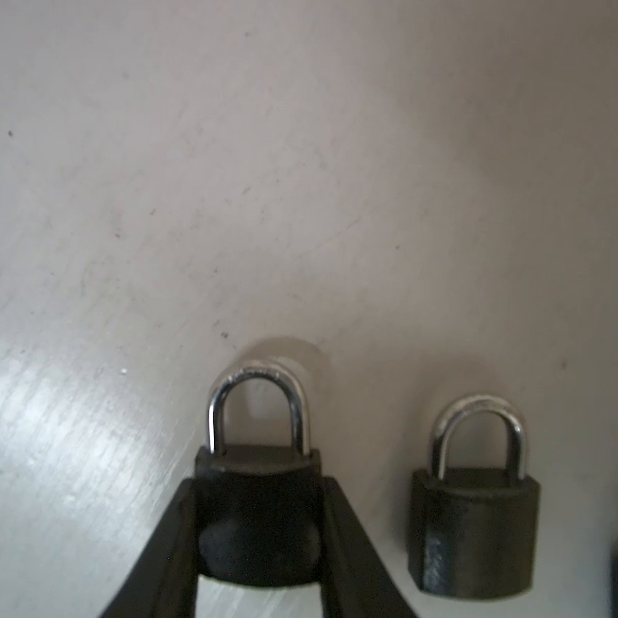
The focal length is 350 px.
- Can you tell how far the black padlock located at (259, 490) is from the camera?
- approximately 3 inches
